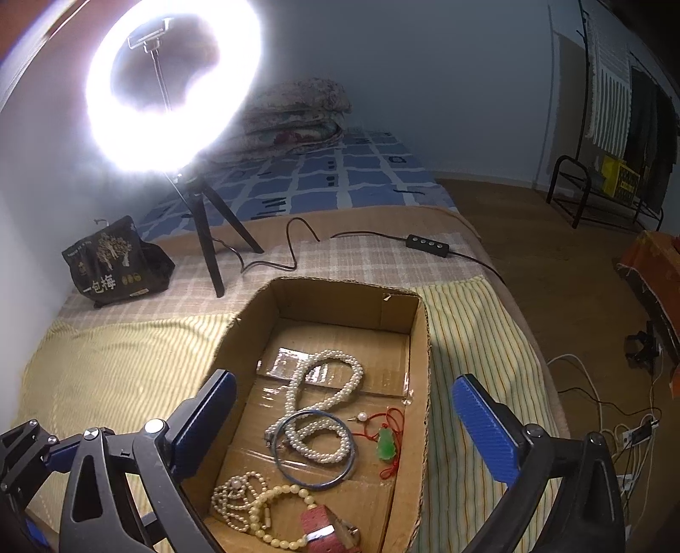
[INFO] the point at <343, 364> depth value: 259 millimetres
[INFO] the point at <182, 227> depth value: 575 millimetres
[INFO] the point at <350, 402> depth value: 233 millimetres
